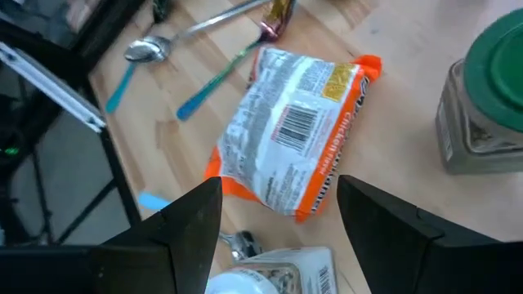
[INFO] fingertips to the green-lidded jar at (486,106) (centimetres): 7
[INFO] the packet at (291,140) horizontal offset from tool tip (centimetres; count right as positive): 1
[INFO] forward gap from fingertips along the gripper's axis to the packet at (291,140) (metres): 0.08
